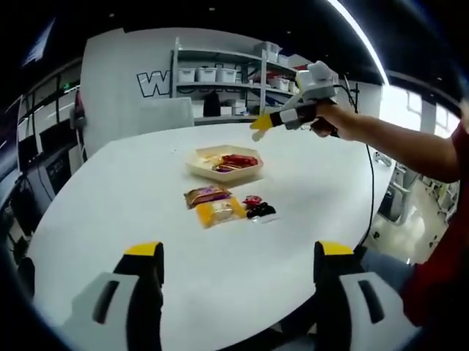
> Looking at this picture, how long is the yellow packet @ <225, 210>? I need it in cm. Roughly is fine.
I'd put the yellow packet @ <225, 210> at 7 cm.
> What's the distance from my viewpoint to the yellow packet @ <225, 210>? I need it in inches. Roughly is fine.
Its depth is about 10 in.
